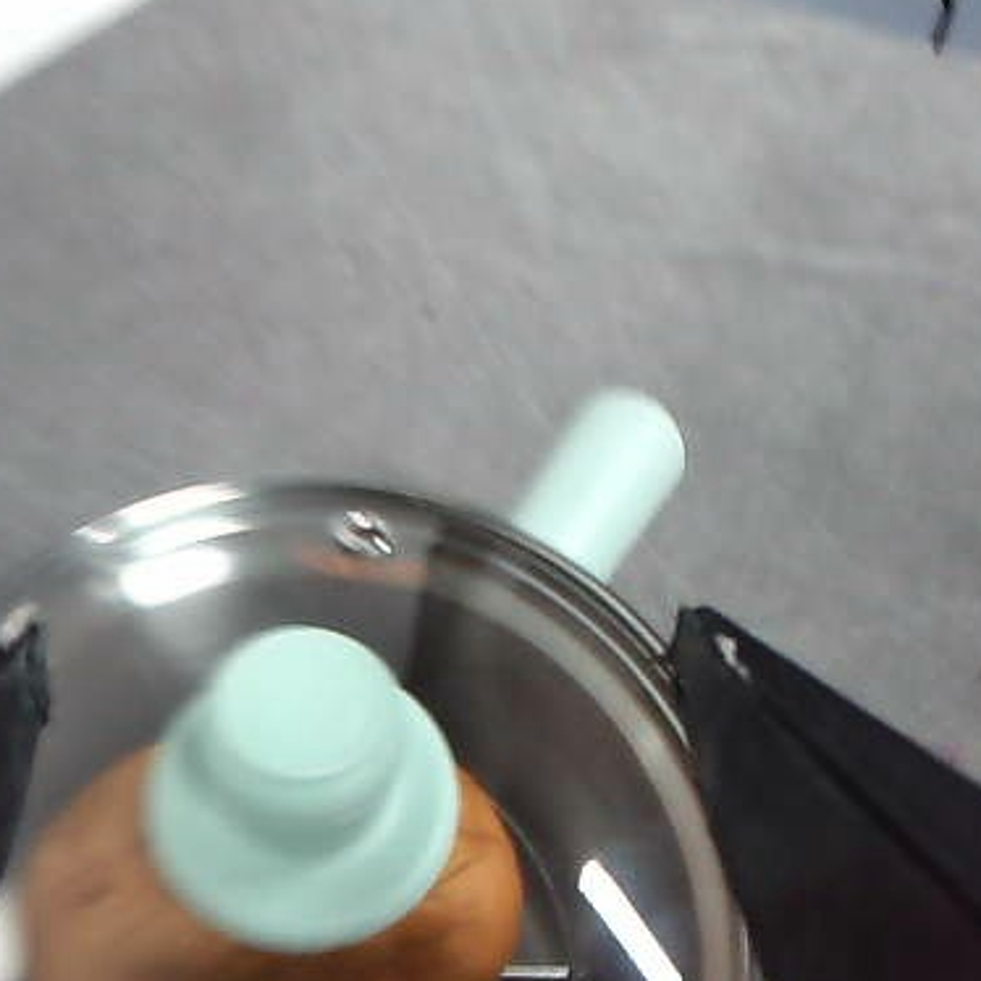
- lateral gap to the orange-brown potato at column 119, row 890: 4.4 cm to the left.
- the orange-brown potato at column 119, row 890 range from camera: 20.9 cm.
